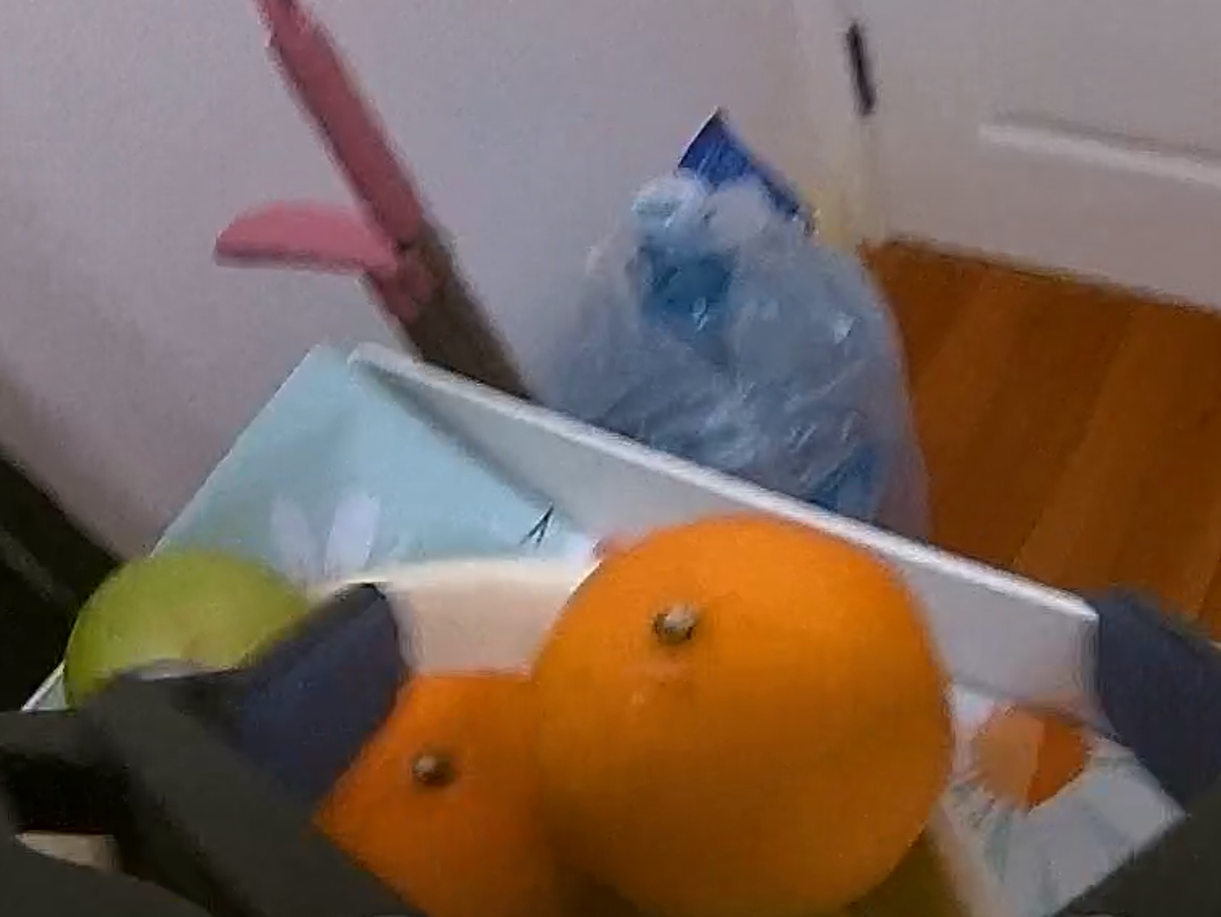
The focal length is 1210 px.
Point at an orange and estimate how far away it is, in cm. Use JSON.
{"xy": [743, 746], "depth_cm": 13.5}
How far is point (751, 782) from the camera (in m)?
0.134
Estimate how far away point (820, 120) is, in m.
1.355
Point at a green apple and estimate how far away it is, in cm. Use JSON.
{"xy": [179, 601], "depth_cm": 17.6}
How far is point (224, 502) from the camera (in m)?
0.234
